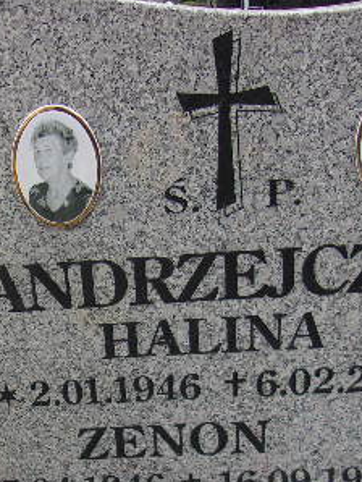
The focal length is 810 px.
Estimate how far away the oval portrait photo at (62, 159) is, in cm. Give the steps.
Endpoints: (56, 104), (56, 226)
True size ≈ 14.7 cm
Apparent size = 226 - 104 = 122 px
Depth = focal length * true size / apparent size = 810 * 14.7 / 122 = 97.6 cm
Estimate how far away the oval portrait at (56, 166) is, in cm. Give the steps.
Endpoints: (56, 104), (56, 227)
True size ≈ 14.7 cm
Apparent size = 227 - 104 = 123 px
Depth = focal length * true size / apparent size = 810 * 14.7 / 123 = 96.8 cm
